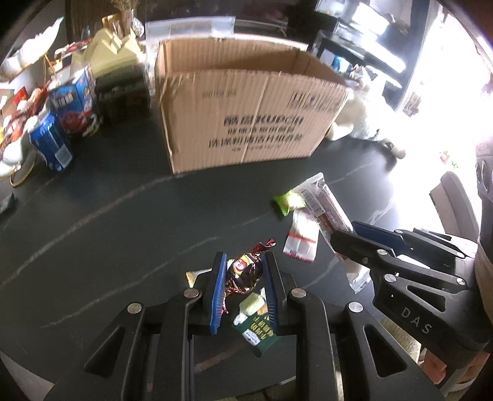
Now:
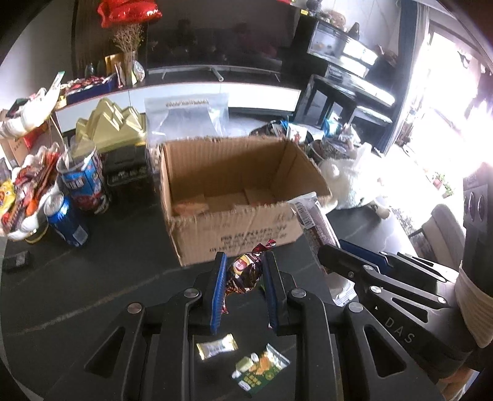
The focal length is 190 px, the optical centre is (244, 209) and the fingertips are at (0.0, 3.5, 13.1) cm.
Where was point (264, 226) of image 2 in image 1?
[277, 111]
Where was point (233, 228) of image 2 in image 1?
[239, 102]
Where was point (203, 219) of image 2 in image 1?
[204, 74]
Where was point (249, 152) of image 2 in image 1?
[256, 56]
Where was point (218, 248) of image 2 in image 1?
[220, 141]
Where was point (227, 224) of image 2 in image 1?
[232, 92]
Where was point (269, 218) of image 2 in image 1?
[283, 97]
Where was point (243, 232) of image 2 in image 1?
[253, 113]
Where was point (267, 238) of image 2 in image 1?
[279, 136]
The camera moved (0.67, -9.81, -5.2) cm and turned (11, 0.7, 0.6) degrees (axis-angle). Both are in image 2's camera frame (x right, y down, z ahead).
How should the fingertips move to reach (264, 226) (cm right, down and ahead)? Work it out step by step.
Same point in image 1: (277, 111)
Lens distortion: too large to triangulate
Estimated depth ≈ 26.4 cm
Right of the camera = (x − centre x) × depth / focal length = (264 − 244) × 26.4 / 190 = 2.8 cm
Down from the camera = (y − centre y) × depth / focal length = (226 − 209) × 26.4 / 190 = 2.4 cm
Offset = (right, down, depth) − fingertips = (2.8, 2.4, 26.4) − (0.0, 3.5, 13.1) = (2.8, -1.1, 13.3) cm
Between the fingers? no
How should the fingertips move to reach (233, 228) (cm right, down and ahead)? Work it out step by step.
Same point in image 1: (239, 102)
Lens distortion: too large to triangulate
Estimated depth ≈ 24.0 cm
Right of the camera = (x − centre x) × depth / focal length = (233 − 244) × 24.0 / 190 = -1.4 cm
Down from the camera = (y − centre y) × depth / focal length = (228 − 209) × 24.0 / 190 = 2.4 cm
Offset = (right, down, depth) − fingertips = (-1.4, 2.4, 24.0) − (0.0, 3.5, 13.1) = (-1.4, -1.1, 10.9) cm
Between the fingers? no
